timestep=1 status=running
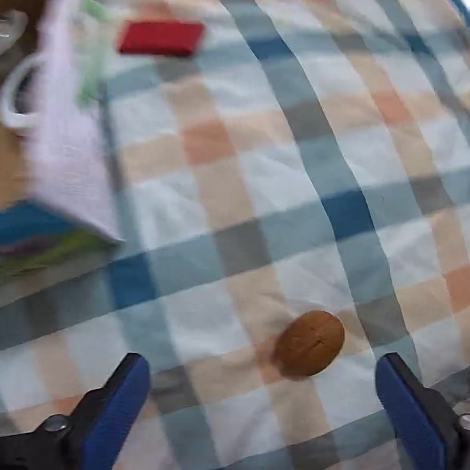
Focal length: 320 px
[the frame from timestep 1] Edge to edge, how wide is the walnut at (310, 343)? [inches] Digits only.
1.3
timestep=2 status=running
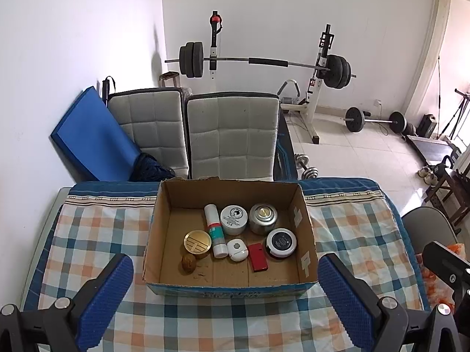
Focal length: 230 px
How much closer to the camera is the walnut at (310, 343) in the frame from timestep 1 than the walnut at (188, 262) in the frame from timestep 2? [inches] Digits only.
11.5
